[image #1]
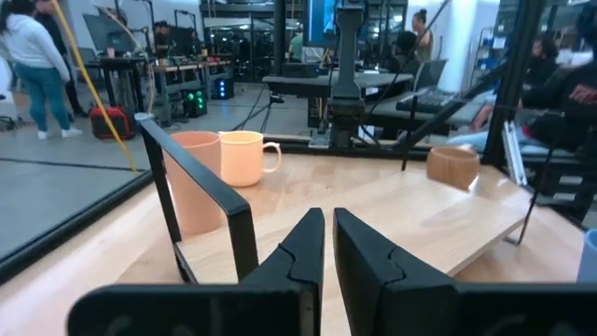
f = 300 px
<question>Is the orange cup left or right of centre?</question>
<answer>Left.</answer>
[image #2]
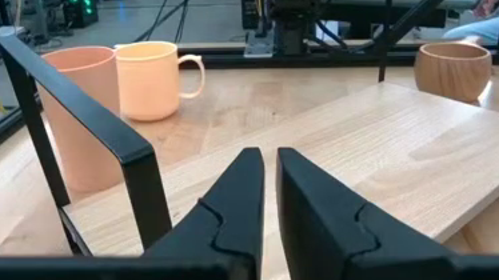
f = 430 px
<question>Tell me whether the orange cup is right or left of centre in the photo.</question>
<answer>Left.</answer>
